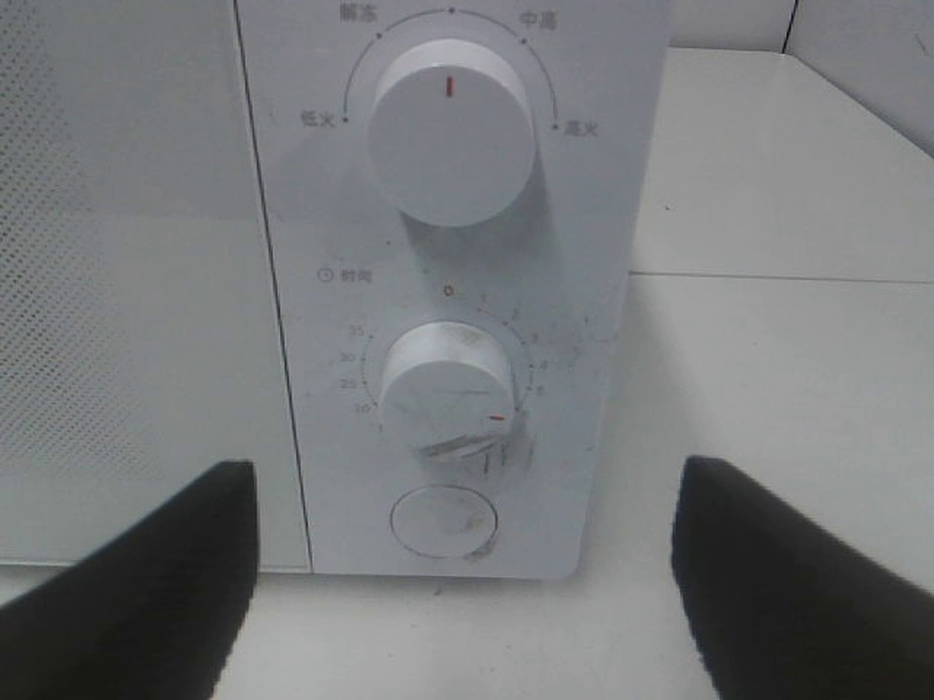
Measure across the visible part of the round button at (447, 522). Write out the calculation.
True size: about 3.5 cm
Opposite edges: (391, 522), (496, 522)
Size in pixels = 496 - 391 = 105 px
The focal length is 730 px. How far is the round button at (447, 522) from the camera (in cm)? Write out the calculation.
Depth = focal length * true size / size in pixels = 730 * 3.5 / 105 = 24.3 cm
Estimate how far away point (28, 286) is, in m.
0.196
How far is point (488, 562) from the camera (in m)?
0.256
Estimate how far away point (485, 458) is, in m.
0.228
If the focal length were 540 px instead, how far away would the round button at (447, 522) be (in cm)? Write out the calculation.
Depth = focal length * true size / size in pixels = 540 * 3.5 / 105 = 18.0 cm
